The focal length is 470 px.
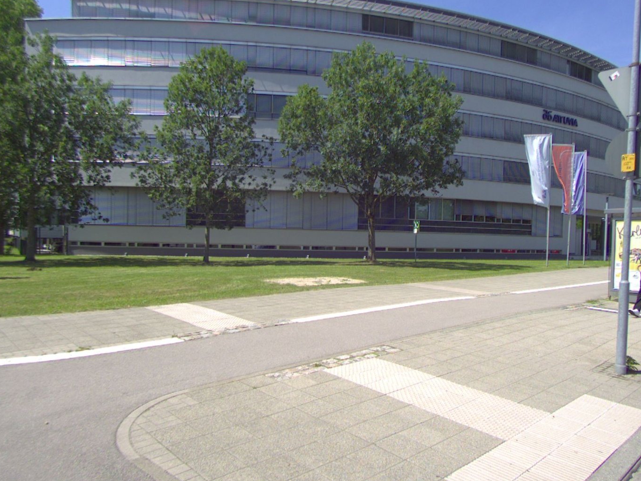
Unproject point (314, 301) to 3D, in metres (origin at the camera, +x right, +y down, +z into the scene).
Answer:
(-0.13, 1.25, 9.99)

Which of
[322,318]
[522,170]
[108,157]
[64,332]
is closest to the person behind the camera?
[64,332]

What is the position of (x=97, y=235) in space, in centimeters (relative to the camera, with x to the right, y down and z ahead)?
(-1591, -35, 3312)

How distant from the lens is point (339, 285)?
1266cm

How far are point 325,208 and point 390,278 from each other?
19.6 meters

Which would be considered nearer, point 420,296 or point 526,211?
point 420,296

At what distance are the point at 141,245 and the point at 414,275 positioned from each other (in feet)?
76.0

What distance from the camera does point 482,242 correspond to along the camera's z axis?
1512 inches

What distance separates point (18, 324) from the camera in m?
6.94

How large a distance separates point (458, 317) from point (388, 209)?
2743 cm

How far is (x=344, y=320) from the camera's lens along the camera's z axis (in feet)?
26.1

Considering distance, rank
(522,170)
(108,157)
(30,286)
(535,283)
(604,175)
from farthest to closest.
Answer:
(604,175) → (522,170) → (108,157) → (535,283) → (30,286)

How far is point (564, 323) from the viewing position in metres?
8.28

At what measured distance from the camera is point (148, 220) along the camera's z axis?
109 feet

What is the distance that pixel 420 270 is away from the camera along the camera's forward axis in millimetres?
19600

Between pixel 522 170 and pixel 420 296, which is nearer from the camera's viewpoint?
pixel 420 296

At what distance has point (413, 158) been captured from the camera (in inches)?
925

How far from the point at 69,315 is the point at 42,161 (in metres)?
23.3

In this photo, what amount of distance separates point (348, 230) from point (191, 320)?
27687mm

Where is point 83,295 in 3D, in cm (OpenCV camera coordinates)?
(-495, 112, 966)

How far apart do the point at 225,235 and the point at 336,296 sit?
23.8 m

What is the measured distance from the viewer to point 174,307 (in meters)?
8.70

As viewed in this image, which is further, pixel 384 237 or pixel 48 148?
pixel 384 237
